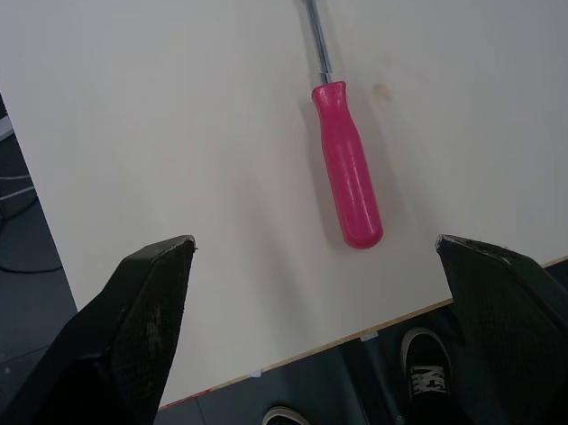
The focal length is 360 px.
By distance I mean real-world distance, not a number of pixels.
The Euclidean distance from point x=342, y=64 to point x=153, y=353 measures 172 mm.
Of point x=98, y=245 and point x=164, y=372, the one farther from the camera is point x=98, y=245.
The 3D distance between point x=98, y=245 and point x=278, y=334 comes to 114 mm.
The distance between the lens and point x=409, y=113 is 187 mm.
